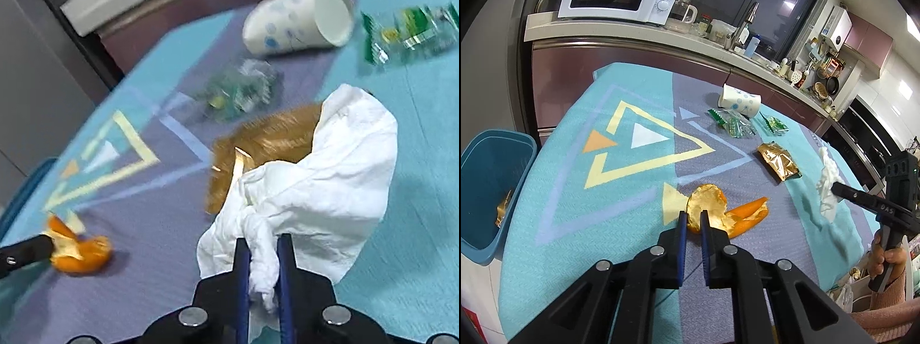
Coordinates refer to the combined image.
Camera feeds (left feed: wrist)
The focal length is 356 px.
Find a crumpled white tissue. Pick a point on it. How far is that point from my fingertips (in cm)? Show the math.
Where the fingertips would meet: at (262, 257), depth: about 12.9 cm
Crumpled white tissue: at (328, 182), depth: about 11.7 cm
Ahead = object depth - fingertip depth = 11.7 - 12.9 = -1.2 cm
Right of the fingertips: about 2.2 cm
Down from the fingertips: about -2.9 cm
Distance = sqrt(ahead^2 + right^2 + down^2) = sqrt((-1.2)^2 + 2.2^2 + (-2.9)^2) = 3.8 cm
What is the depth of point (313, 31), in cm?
26.5
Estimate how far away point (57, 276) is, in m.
0.234
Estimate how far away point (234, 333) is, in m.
0.075
